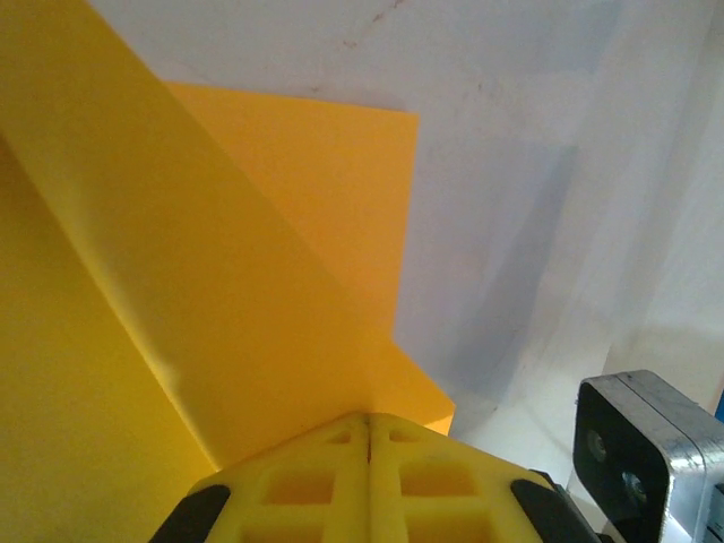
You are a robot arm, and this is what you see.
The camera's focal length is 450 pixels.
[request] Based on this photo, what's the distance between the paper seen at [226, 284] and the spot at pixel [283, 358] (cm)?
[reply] Around 1.7 cm.
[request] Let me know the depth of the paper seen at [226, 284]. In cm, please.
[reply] Around 6.8 cm.
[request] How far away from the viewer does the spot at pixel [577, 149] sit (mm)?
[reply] Around 218 mm.
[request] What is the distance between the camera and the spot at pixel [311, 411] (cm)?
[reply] Around 8.2 cm.
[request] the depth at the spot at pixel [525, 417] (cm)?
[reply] Around 28.3 cm.
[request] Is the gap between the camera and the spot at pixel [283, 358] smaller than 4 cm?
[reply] No.
